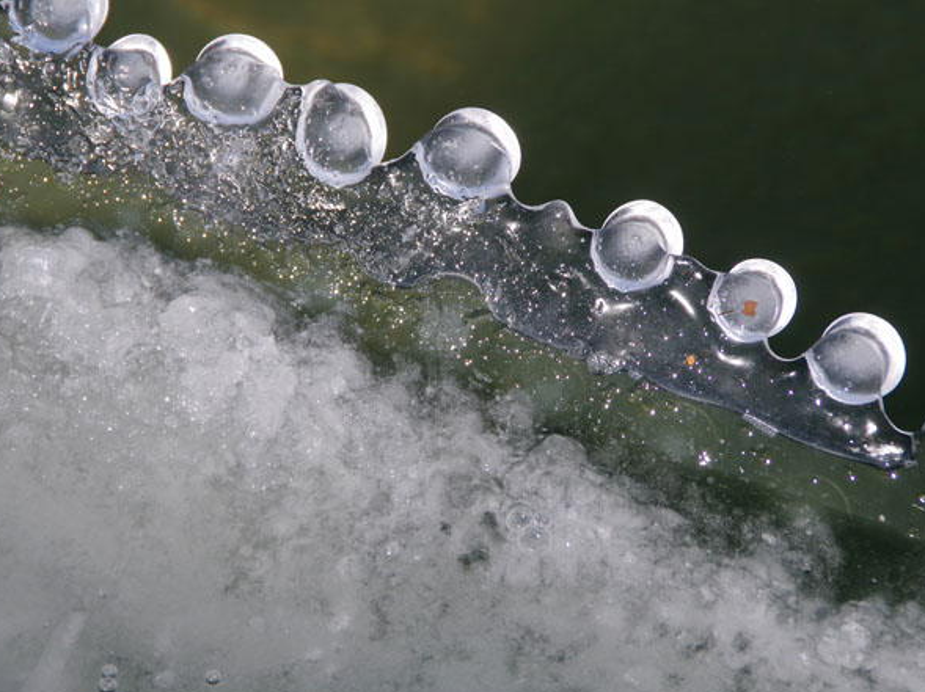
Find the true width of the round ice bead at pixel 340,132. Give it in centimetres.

about 0.9 cm

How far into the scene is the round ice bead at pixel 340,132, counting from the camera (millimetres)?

about 156 mm

